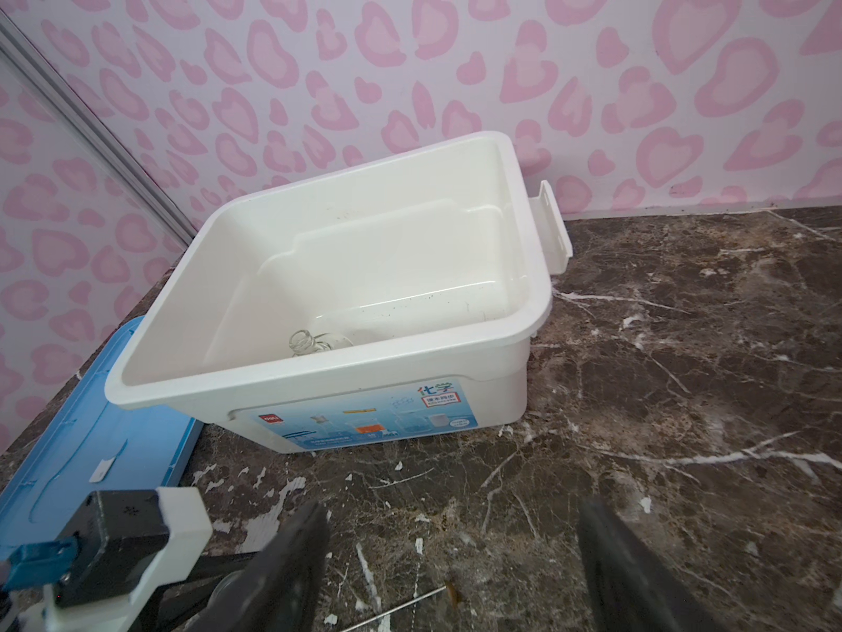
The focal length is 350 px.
- the white storage box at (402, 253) or the thin metal rod at (440, 589) nearest fingertips: The thin metal rod
- the blue sticker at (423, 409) depth along approach from the jaw tips: 174 mm
- left or right from the jaws to the blue sticker: Left
